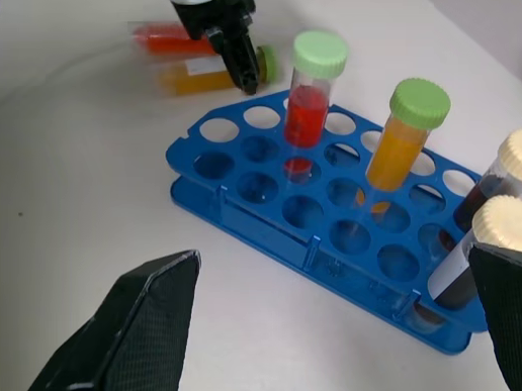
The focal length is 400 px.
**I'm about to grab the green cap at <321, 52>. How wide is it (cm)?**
approx. 3.2 cm

